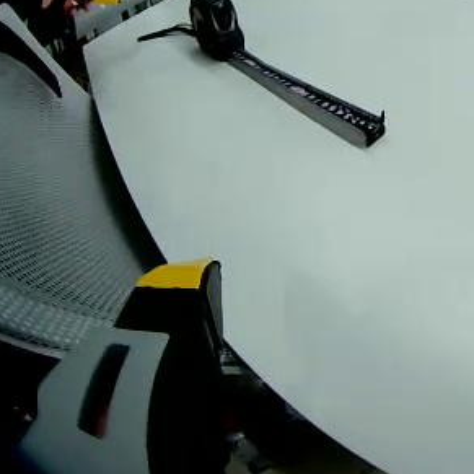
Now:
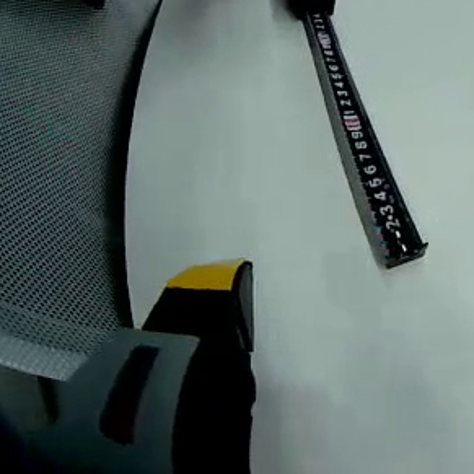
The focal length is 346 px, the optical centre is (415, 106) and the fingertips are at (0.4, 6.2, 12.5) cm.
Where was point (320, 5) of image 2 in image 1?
[233, 45]
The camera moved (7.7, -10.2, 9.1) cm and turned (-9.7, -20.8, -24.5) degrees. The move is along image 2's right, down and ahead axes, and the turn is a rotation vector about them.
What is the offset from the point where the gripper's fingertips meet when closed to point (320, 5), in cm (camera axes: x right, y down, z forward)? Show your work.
Same point in image 1: (233, 45)
Lens distortion: too large to triangulate
Depth by eye ≈ 31.7 cm
Right of the camera ≈ -9.2 cm
Down from the camera ≈ -9.7 cm
Offset = (right, down, depth) - fingertips = (-9.2, -9.7, 31.7) - (0.4, 6.2, 12.5) = (-9.6, -15.9, 19.2) cm
Between the fingers? no
